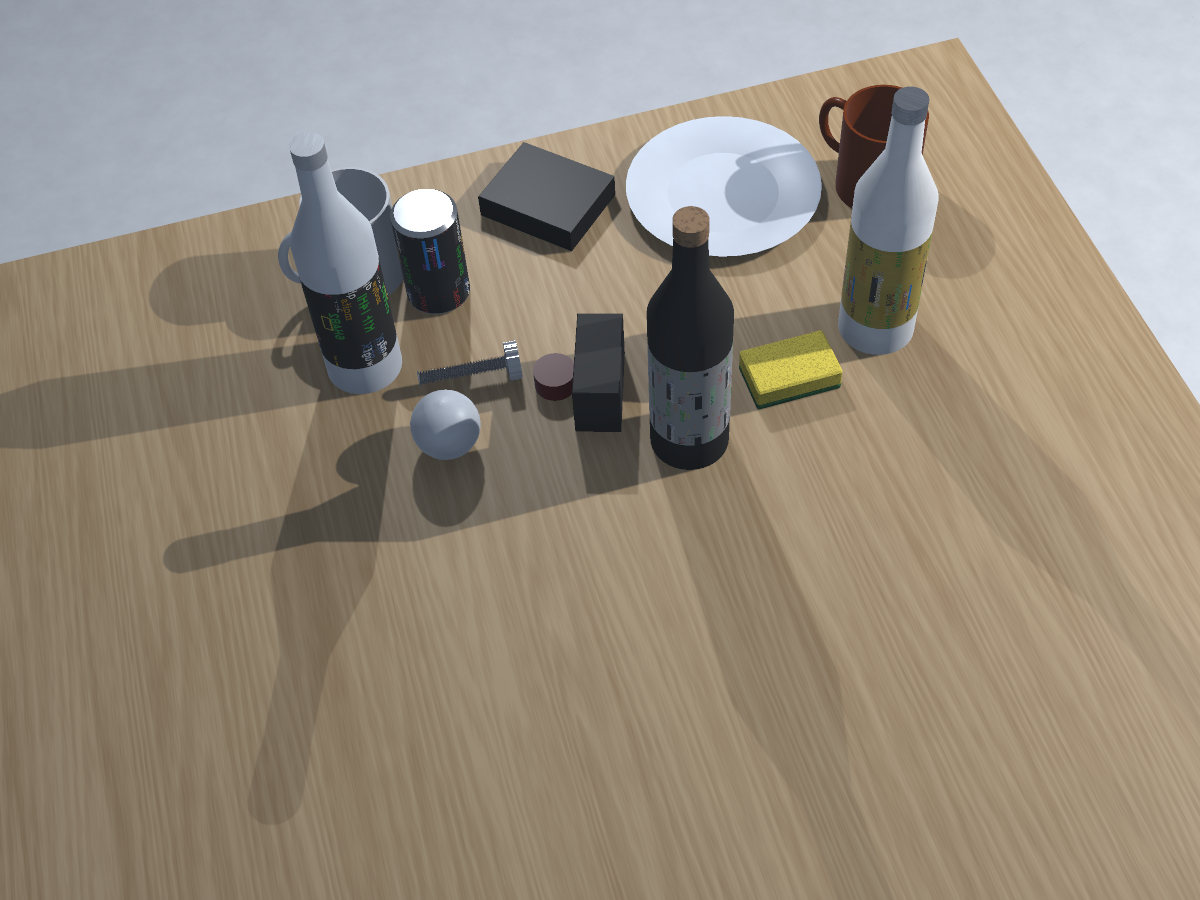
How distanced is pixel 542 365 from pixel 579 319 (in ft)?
0.197

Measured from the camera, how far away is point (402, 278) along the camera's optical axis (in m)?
1.641

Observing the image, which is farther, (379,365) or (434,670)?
(379,365)

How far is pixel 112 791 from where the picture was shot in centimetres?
132.1

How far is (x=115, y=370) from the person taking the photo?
158.8 cm

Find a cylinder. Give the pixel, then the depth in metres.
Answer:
(554, 376), 1.530 metres

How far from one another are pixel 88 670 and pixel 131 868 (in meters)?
0.196

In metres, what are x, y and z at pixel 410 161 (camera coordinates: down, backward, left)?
(-0.495, -2.681, 0.325)

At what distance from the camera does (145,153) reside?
2721 mm

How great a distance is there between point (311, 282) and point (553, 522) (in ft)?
1.028

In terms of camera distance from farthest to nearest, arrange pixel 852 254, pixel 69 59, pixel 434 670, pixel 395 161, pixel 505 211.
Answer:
pixel 69 59, pixel 395 161, pixel 505 211, pixel 852 254, pixel 434 670

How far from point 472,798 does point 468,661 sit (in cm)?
12.8

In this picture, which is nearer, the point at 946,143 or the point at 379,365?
the point at 379,365

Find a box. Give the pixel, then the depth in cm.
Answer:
(547, 196), 166.2 cm

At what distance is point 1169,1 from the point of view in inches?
111.68

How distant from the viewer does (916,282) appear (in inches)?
58.43

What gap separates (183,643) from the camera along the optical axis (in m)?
1.401

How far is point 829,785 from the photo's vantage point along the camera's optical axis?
4.253 feet

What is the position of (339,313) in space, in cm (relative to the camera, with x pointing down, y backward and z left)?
(-12.7, -145.6, 24.3)
